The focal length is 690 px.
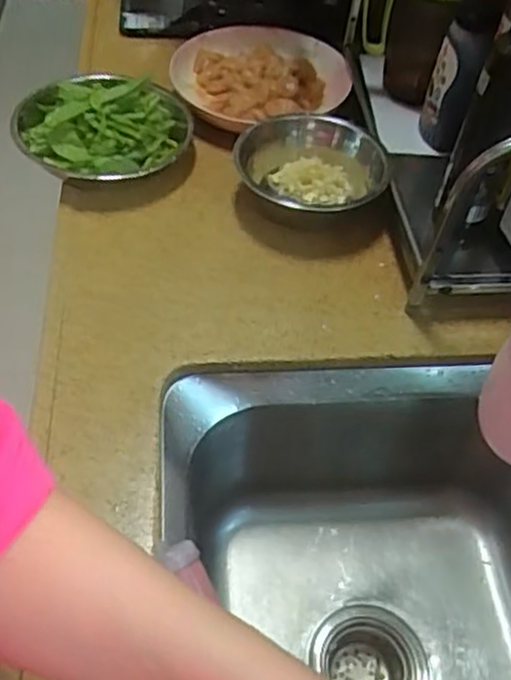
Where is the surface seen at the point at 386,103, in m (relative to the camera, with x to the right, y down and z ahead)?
(0.148, -0.267, 0.788)

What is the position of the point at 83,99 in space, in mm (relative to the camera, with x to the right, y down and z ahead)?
(-175, -244, 702)

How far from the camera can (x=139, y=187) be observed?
700 millimetres

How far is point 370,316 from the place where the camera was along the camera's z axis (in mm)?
623

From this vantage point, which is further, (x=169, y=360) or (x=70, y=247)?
(x=70, y=247)

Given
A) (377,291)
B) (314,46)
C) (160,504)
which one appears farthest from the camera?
(314,46)

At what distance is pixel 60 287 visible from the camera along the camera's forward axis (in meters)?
0.62

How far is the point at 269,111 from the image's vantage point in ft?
2.55

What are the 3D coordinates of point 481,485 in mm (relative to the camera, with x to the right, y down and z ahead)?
(225, 146, 687)

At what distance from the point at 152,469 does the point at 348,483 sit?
0.26 metres

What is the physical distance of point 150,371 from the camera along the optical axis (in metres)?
0.57

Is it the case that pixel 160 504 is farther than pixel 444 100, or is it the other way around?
pixel 444 100

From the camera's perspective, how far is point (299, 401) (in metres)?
0.60

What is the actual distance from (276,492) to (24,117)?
0.47 m

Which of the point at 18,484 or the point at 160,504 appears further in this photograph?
the point at 160,504

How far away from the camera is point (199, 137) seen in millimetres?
780

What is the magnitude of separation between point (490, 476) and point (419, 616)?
0.499 ft

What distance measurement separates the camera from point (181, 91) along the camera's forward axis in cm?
81.8

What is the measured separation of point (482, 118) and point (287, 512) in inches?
15.91

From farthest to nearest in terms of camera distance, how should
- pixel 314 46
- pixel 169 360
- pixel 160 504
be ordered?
pixel 314 46
pixel 169 360
pixel 160 504

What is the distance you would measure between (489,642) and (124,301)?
45.6cm

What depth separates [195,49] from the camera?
2.751 feet
